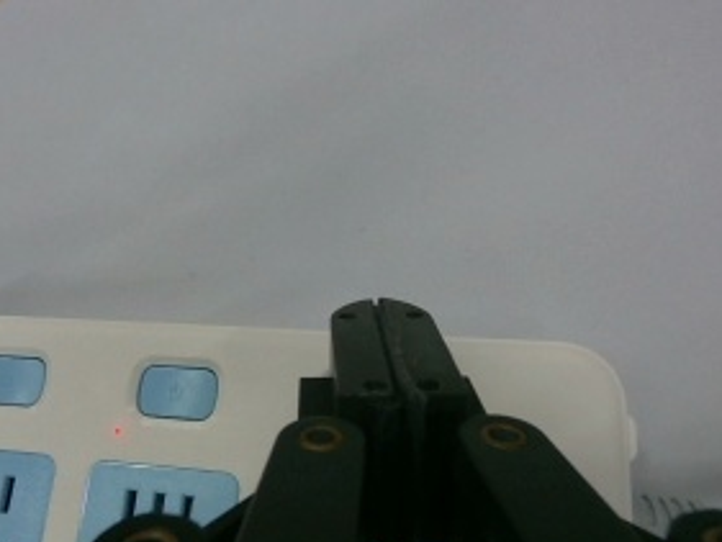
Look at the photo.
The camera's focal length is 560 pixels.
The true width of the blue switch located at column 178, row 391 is 0.012 metres.
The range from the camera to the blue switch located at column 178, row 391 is 0.122 metres.
